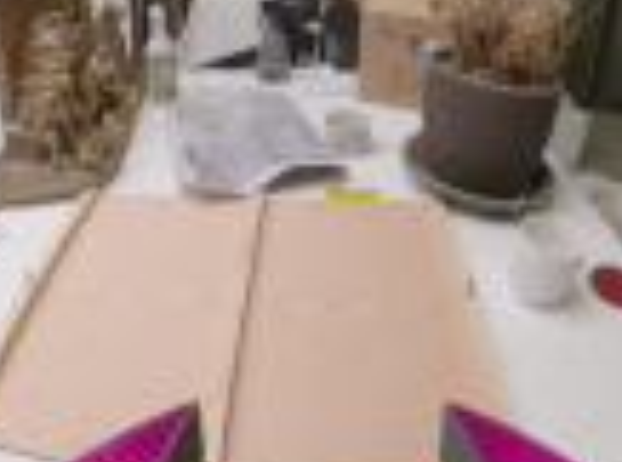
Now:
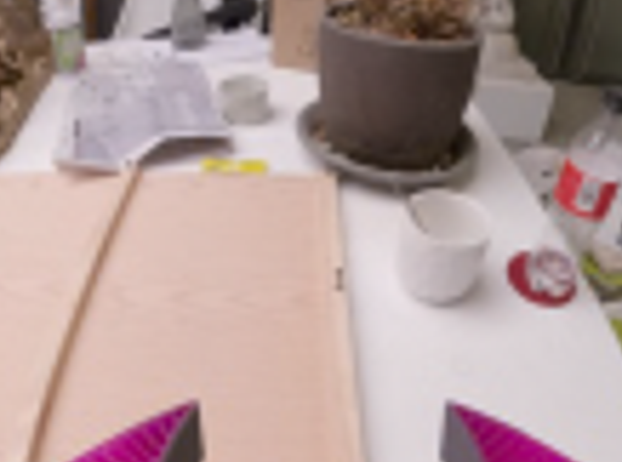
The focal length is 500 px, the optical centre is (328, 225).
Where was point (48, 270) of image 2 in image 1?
[199, 285]
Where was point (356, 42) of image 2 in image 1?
[464, 88]
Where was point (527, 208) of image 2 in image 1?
[598, 229]
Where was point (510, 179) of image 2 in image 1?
[581, 205]
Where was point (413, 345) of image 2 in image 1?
[531, 340]
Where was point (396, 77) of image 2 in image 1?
[500, 118]
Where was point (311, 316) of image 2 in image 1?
[448, 319]
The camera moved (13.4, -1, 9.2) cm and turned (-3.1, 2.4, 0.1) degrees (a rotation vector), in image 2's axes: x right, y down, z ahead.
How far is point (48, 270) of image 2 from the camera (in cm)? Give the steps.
In image 1: (199, 285)
Lens distortion: too large to triangulate
Estimated depth: about 50.1 cm
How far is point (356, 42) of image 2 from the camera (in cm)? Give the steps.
In image 1: (464, 88)
Lens distortion: too large to triangulate
Estimated depth: about 57.0 cm
